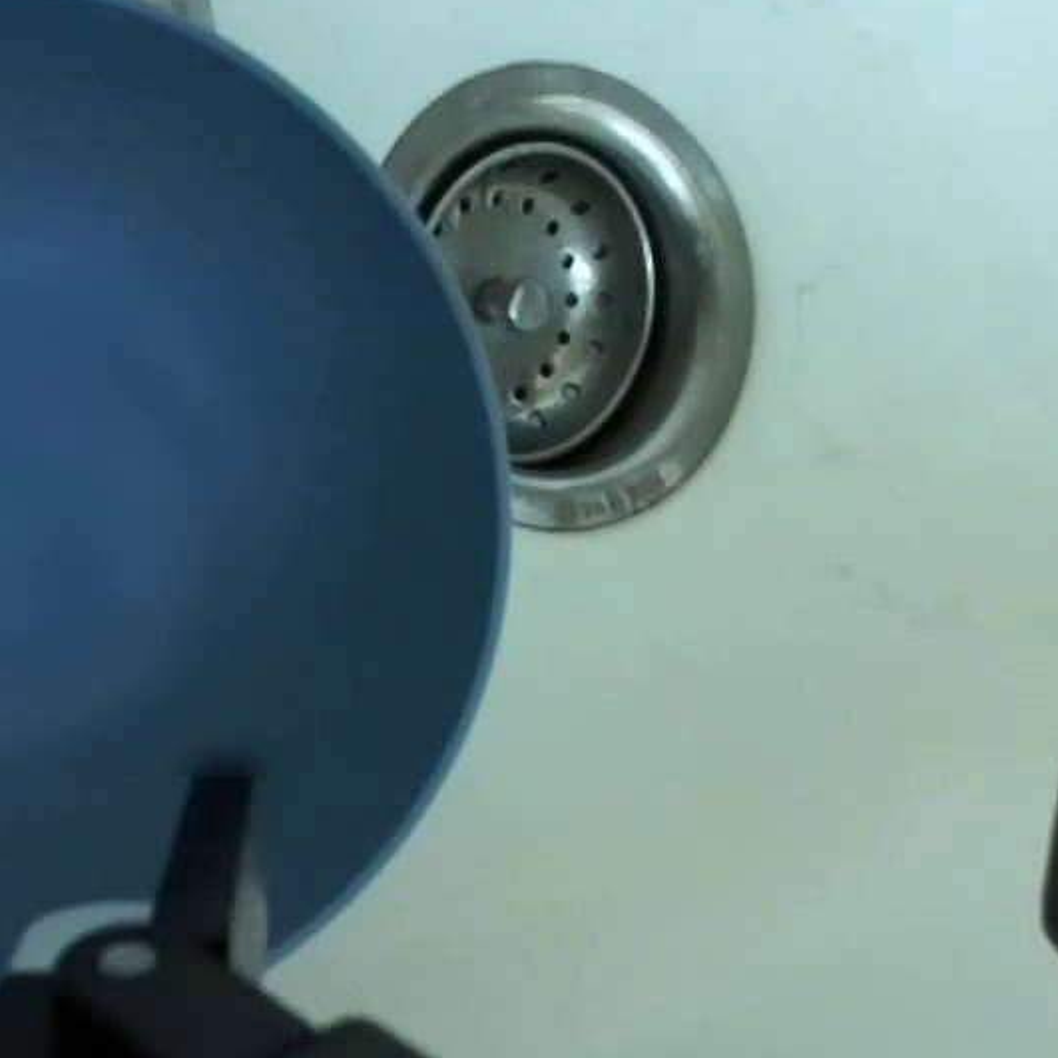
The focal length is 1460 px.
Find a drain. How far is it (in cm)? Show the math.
Position in the image: (604, 267)
Edges: (516, 67), (671, 490)
Apparent span = √((671 - 516)² + (490 - 67)²) = 451 px
True span ≈ 11.1 cm
Distance = focal length × true span / apparent span = 1460 × 11.1 / 451 = 35.9 cm
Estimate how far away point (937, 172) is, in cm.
39.1
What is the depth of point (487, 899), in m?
0.365
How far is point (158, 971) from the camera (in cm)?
11.3
